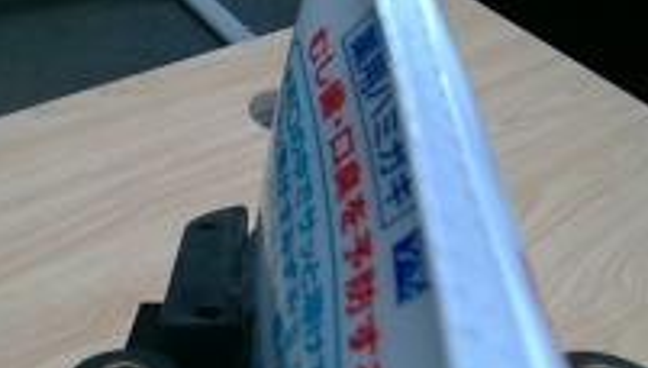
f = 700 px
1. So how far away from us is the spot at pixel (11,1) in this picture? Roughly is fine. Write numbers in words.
Sixty-seven inches.
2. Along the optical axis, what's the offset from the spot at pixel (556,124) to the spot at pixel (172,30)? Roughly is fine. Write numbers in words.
Forty-seven inches.
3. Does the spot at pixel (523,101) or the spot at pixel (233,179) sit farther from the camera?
The spot at pixel (523,101).
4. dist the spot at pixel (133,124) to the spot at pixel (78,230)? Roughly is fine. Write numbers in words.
Four inches.
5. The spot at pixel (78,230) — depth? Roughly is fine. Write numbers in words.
Fifteen inches.
